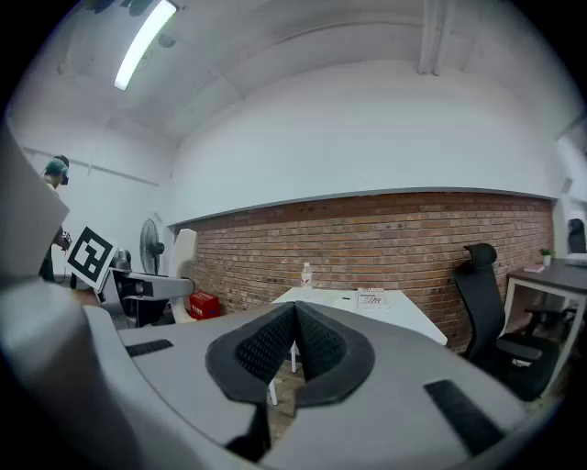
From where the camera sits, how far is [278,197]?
105.1cm

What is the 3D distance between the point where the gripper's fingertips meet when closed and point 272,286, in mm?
1163

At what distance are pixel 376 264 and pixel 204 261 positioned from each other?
187.9cm

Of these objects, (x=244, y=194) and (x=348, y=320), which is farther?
(x=244, y=194)

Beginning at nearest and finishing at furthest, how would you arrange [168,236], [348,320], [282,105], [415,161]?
[348,320], [415,161], [282,105], [168,236]

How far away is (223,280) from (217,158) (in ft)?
4.686

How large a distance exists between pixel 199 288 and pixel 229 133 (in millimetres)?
2050

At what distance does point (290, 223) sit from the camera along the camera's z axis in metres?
1.158

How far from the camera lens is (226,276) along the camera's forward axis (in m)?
1.408

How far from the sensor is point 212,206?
4.475 ft

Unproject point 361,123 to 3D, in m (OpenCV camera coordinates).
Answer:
(0.514, -0.848, 0.834)

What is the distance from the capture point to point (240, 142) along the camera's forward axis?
4.192 ft

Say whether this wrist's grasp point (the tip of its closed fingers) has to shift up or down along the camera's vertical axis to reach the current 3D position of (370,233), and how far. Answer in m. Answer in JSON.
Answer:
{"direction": "up", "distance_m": 0.057}

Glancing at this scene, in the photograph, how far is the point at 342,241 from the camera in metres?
0.989

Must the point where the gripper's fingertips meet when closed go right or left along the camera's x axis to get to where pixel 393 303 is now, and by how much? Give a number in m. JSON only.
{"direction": "right", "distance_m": 0.565}

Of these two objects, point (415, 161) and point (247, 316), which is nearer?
point (247, 316)

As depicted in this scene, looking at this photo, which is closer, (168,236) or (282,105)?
(282,105)

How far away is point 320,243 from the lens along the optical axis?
104.9 cm

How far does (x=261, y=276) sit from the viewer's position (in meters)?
1.227

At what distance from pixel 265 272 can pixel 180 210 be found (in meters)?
1.644

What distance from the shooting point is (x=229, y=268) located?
1390mm

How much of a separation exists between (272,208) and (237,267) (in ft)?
2.323

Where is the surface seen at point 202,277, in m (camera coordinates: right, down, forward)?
(-1.219, 0.575, 1.591)

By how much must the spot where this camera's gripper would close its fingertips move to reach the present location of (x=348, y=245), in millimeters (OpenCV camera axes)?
(403, 30, 863)

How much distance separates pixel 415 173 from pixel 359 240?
0.607 meters

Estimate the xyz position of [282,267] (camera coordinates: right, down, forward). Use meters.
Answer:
(-0.107, 0.285, 1.156)

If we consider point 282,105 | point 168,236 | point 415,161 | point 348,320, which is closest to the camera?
point 348,320
